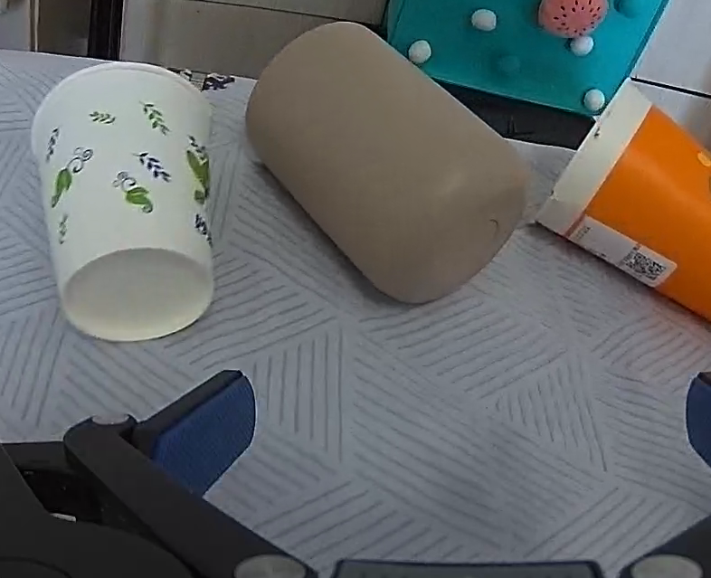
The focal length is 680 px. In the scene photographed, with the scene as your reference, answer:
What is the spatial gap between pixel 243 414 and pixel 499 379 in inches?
5.46

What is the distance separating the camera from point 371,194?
0.779 ft

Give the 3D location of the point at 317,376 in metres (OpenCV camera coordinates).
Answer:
(-0.014, 0.031, 0.238)

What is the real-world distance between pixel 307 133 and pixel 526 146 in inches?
6.73

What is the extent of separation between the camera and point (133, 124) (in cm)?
21.4

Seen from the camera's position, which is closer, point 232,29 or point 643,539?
point 643,539

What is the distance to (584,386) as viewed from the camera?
26.2 centimetres

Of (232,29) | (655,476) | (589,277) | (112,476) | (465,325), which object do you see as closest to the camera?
(112,476)

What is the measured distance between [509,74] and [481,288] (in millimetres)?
517

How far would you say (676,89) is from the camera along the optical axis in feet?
3.27

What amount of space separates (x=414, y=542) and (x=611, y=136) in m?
0.19

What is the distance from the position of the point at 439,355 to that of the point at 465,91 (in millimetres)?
560

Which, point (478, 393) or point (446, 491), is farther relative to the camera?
point (478, 393)

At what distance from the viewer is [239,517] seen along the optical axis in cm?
19.3

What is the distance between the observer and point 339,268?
27.3 centimetres

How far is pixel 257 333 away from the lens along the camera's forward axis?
0.798 feet

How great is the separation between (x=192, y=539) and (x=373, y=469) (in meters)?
0.15

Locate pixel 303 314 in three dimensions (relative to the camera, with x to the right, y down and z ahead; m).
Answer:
(-0.020, 0.010, 0.254)

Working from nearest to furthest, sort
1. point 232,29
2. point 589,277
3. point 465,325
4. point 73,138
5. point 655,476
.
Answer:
point 73,138, point 655,476, point 465,325, point 589,277, point 232,29

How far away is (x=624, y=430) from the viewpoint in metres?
0.25

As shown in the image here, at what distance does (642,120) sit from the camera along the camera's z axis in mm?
275

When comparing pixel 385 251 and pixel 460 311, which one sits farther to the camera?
pixel 460 311

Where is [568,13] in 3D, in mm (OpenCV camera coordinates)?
(215, -285, 630)
